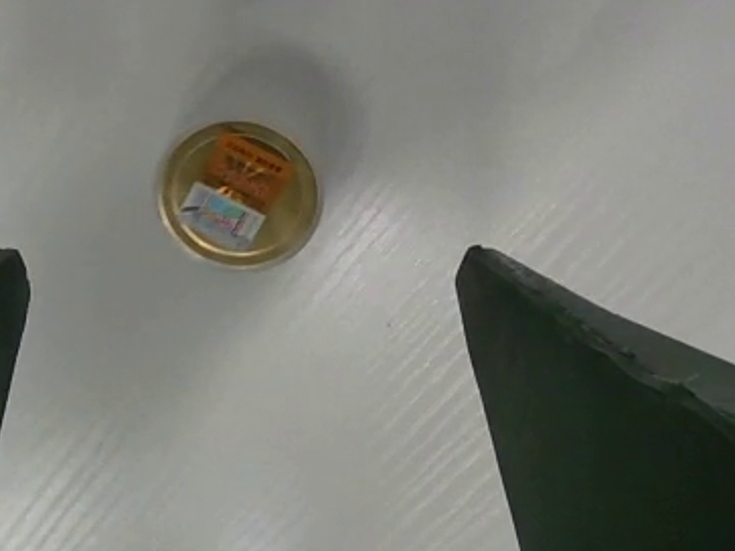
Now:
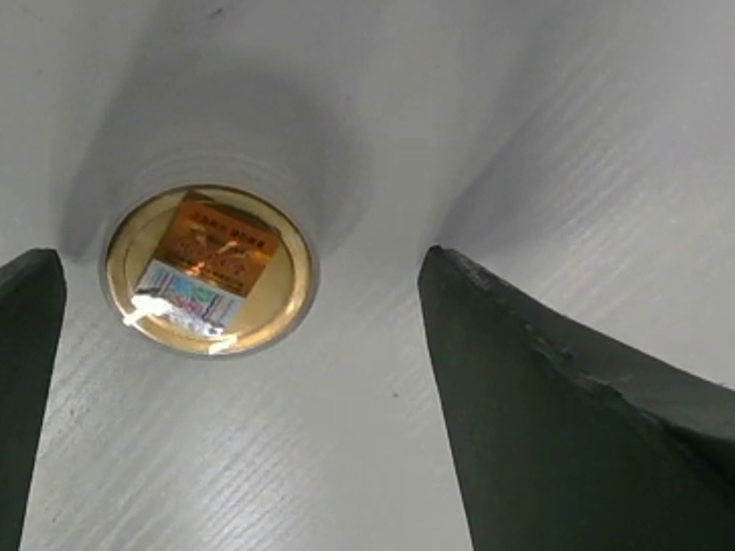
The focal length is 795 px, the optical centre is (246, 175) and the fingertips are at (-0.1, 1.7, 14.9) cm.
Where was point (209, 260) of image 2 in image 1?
[239, 182]
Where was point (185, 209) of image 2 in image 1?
[221, 140]
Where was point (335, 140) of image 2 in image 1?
[337, 97]
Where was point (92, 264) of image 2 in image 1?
[148, 187]
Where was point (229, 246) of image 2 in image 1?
[255, 171]
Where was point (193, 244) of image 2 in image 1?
[227, 168]
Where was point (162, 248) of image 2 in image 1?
[203, 172]
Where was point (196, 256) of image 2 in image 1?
[229, 179]
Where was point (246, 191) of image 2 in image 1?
[269, 128]
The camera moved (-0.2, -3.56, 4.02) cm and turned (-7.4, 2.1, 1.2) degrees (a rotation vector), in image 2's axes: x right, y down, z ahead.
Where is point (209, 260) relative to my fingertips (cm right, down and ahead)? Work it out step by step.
In image 1: (239, 182)
Lens distortion: small
Corrected for the turn = (239, 182) rotated by (7.4, -2.1, -1.2) degrees = (209, 79)
Shift in y = 79 - 260 = -181 px
Pixels from centre = 79 - 175 = -96 px
Depth = (focal length * move down - pixels from centre * move ahead) / shift = (795 * (-3.56) - (-96) * 4.02) / (-181) = (-2830.2 - (-385.92)) / (-181) = -2444.28 / (-181) = 13.5 cm
Right of the camera = (x - centre x) * depth / focal length = (209 - 246) * 13.5 / 795 = -0.6 cm
Down from the camera = (y - centre y) * depth / focal length = (260 - 175) * 13.5 / 795 = 1.4 cm
From the fingertips = (right, down, depth) - fingertips = (-0.6, 1.4, 13.5) - (-0.1, 1.7, 14.9) = (-0.5, -0.3, -1.4) cm
Between the fingers? maybe
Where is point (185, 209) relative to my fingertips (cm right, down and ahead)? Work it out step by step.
In image 1: (221, 140)
Lens distortion: small
Corrected for the turn = (221, 140) rotated by (7.4, -2.1, -1.2) degrees = (189, 37)
Shift in y = 37 - 209 = -172 px
Pixels from centre = 37 - 175 = -138 px
Depth = (focal length * move down - pixels from centre * move ahead) / shift = (795 * (-3.56) - (-138) * 4.02) / (-172) = (-2830.2 - (-554.76)) / (-172) = -2275.44 / (-172) = 13.2 cm
Right of the camera = (x - centre x) * depth / focal length = (185 - 246) * 13.2 / 795 = -1.0 cm
Down from the camera = (y - centre y) * depth / focal length = (209 - 175) * 13.2 / 795 = 0.6 cm
From the fingertips = (right, down, depth) - fingertips = (-1.0, 0.6, 13.2) - (-0.1, 1.7, 14.9) = (-0.9, -1.1, -1.7) cm
Between the fingers? no
